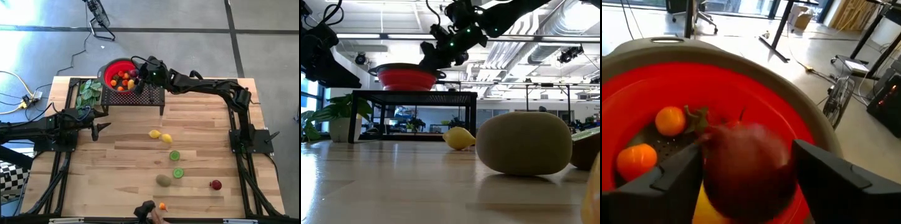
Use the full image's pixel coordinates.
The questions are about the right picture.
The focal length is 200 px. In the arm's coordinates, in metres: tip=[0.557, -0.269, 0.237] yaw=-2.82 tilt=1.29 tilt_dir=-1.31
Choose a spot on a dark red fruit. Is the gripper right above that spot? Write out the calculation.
Dark red fruit: at (747, 162)
Going straight down, the gripper lands at: (751, 146)
Error right in the picture ≈ -0.005 m
Error up in the picture ≈ -0.018 m
Picture right, in the arm's axes = (cos(yaw), sin(yaw)) = (cos(-2.82), sin(-2.82)) = (-0.949, -0.316)
Picture up, in the arm's axes = (-sin(yaw), cos(yaw)) = (0.316, -0.949)
Move = error right × picture right + error up × picture up = -0.005 × (-0.949, -0.316) + (-0.018) × (0.316, -0.949) = (-0.001, 0.019) m
Goal = tip + move = (0.557, -0.269) + (-0.001, 0.019) = (0.556, -0.250) m
Distance to move = √((-0.001)² + 0.019²) = 0.019 m
Lined up (within 0.02 m)? 0.019 < 0.02, so yes
